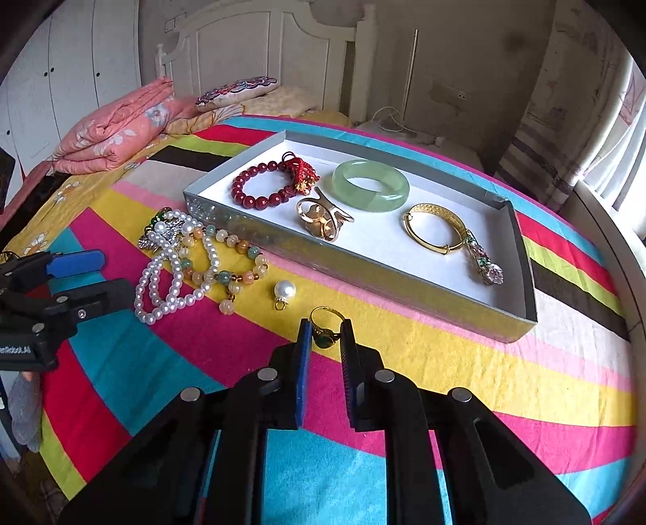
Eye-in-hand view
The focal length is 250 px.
Question: Am I right that the point at (413, 192) is closer to the camera than the point at (465, 134), or not?
Answer: yes

Question: does the point at (117, 206) sit closer to the lens than the point at (466, 78) does
Answer: yes

Question: which of the point at (277, 146) and the point at (133, 340) does the camera see from farther away
Answer: the point at (277, 146)

